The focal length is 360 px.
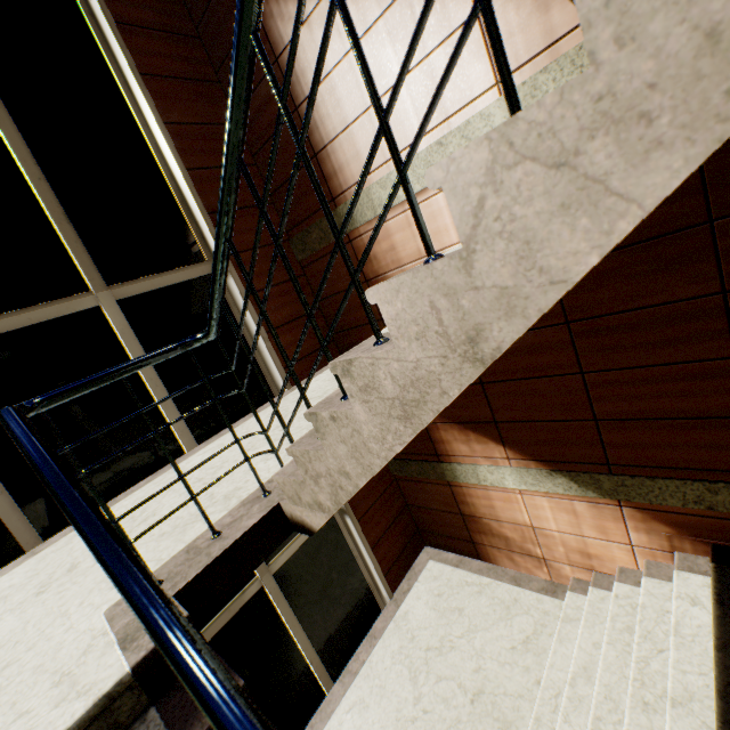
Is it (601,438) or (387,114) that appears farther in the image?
(601,438)

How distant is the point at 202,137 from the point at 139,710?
5.03 metres

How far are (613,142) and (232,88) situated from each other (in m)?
1.01

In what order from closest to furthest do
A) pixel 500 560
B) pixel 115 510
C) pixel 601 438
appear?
pixel 115 510
pixel 601 438
pixel 500 560

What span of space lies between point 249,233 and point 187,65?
198 centimetres

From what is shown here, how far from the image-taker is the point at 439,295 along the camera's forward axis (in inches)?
32.9

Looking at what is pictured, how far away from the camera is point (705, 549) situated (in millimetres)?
3348

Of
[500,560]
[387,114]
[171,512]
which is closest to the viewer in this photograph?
[387,114]

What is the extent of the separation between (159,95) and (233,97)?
13.5 feet

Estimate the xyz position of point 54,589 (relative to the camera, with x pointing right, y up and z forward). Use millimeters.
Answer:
(-1763, -1271, 2070)

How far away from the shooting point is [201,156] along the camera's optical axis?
4.23 m

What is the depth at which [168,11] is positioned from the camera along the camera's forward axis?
4184 millimetres

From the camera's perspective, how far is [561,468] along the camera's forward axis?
12.8ft

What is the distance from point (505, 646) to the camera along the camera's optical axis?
4180 millimetres

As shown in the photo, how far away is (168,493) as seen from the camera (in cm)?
281

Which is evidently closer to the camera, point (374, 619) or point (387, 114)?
point (387, 114)

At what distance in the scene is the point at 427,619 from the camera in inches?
191

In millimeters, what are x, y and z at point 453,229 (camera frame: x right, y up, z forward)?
(852, 1303, 3518)

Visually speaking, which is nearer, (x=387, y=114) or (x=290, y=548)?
(x=387, y=114)

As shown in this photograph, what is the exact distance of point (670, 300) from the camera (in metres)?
2.74

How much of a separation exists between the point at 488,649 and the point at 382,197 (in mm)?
5195

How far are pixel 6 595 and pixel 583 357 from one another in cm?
455

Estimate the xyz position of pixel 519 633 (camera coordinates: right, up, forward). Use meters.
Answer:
(1.80, -3.12, 4.24)
